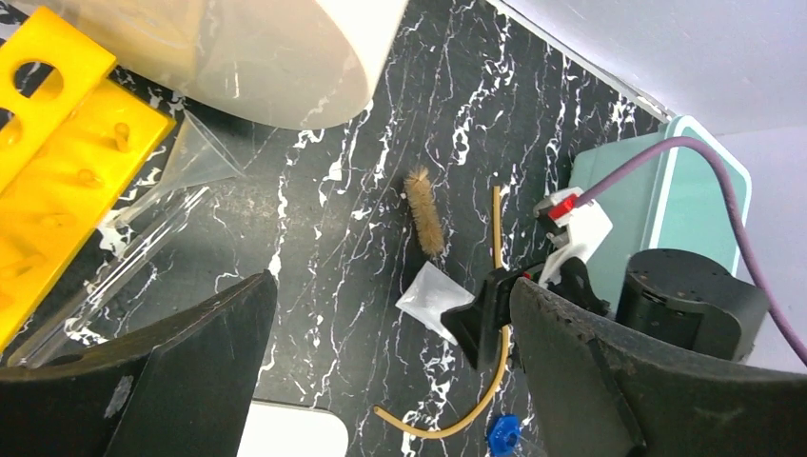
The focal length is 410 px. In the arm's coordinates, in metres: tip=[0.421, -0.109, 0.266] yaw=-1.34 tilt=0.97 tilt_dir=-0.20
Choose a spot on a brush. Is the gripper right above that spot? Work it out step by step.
Brush: at (419, 185)
Where the gripper would land: (244, 245)
Error right in the picture ~ 0.165 m
Error up in the picture ~ 0.058 m
Picture right, in the arm's axes = (cos(yaw), sin(yaw)) = (cos(-1.34), sin(-1.34)) = (0.229, -0.973)
Picture up, in the arm's axes = (-sin(yaw), cos(yaw)) = (0.973, 0.229)
Move = error right * picture right + error up * picture up = 0.165 * (0.229, -0.973) + 0.058 * (0.973, 0.229) = (0.094, -0.147) m
Goal = tip + move = (0.421, -0.109) + (0.094, -0.147) = (0.515, -0.256) m
Distance to move = sqrt(0.094**2 + (-0.147)**2) = 0.174 m
Lined up (within 0.02 m)? 0.174 >= 0.02, so no
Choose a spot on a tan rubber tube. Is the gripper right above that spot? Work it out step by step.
Tan rubber tube: at (424, 433)
Where the gripper would land: (244, 245)
Error right in the picture ~ 0.194 m
Error up in the picture ~ -0.219 m
Picture right, in the arm's axes = (cos(yaw), sin(yaw)) = (cos(-1.34), sin(-1.34)) = (0.229, -0.973)
Picture up, in the arm's axes = (-sin(yaw), cos(yaw)) = (0.973, 0.229)
Move = error right * picture right + error up * picture up = 0.194 * (0.229, -0.973) + (-0.219) * (0.973, 0.229) = (-0.169, -0.239) m
Goal = tip + move = (0.421, -0.109) + (-0.169, -0.239) = (0.252, -0.348) m
Distance to move = sqrt((-0.169)**2 + (-0.239)**2) = 0.293 m
Lined up (within 0.02 m)? 0.293 >= 0.02, so no
